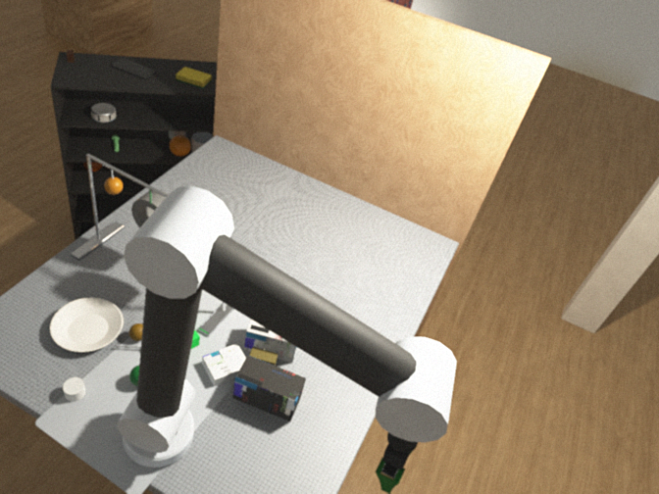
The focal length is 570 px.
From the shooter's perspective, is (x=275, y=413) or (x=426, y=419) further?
(x=275, y=413)

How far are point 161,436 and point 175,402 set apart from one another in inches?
2.81

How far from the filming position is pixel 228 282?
0.741m

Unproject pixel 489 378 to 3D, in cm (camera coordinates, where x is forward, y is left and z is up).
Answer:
(232.5, -64.2, -53.0)

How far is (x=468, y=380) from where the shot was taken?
7.537 ft

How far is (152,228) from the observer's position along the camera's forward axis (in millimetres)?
700

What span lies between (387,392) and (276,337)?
505 millimetres

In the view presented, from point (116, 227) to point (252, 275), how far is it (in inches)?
35.40

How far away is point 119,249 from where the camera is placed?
1.476 m

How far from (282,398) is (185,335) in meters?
0.374

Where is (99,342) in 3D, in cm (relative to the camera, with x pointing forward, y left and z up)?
(125.5, 51.1, -21.2)

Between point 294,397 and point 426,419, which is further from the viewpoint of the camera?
point 294,397

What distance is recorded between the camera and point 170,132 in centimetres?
229.2

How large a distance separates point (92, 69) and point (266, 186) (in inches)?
32.59

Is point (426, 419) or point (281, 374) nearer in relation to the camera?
point (426, 419)

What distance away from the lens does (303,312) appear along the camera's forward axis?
2.521ft

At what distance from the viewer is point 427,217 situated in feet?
5.744

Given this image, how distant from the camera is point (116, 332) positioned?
126.9 centimetres

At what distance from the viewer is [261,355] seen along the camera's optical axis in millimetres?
1283

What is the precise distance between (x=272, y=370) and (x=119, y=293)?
0.449 metres

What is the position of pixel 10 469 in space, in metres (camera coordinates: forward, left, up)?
(1.720, 0.977, -0.680)
